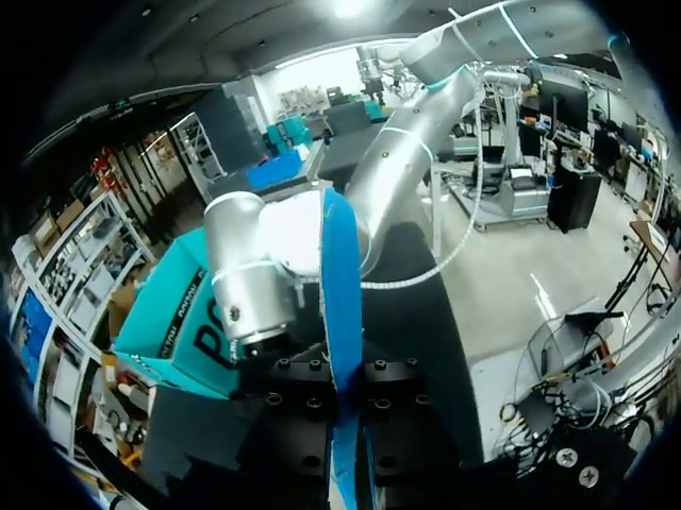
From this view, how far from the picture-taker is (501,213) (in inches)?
57.87

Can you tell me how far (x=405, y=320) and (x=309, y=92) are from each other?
4058mm

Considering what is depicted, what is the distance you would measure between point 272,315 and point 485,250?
60.23 inches

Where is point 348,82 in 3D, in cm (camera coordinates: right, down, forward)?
(3.3, -297.8, 288.3)

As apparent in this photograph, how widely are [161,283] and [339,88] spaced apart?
378.3cm

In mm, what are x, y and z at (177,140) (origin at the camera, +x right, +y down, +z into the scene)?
(-2915, -2068, 2627)

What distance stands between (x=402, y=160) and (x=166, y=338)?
65.2 cm

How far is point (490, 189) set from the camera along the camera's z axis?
169.6cm

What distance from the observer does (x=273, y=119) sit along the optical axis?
3336mm

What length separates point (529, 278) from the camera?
3.531ft

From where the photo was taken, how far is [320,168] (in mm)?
1119

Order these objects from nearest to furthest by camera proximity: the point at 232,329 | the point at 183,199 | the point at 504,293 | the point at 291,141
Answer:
the point at 232,329, the point at 504,293, the point at 291,141, the point at 183,199

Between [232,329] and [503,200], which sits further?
[503,200]

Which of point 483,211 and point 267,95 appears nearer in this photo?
point 483,211

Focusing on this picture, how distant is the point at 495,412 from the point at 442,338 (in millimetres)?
729

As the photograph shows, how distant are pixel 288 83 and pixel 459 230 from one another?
365.4cm

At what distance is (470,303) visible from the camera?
1102 mm

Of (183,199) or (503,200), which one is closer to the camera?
(503,200)

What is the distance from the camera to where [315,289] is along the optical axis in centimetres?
47.4

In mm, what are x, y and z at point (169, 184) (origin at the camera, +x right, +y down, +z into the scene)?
(-2891, -1251, 2676)

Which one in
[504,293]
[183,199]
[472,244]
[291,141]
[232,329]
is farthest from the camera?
[183,199]

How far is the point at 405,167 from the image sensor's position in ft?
0.913

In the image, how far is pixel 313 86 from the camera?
9.684ft
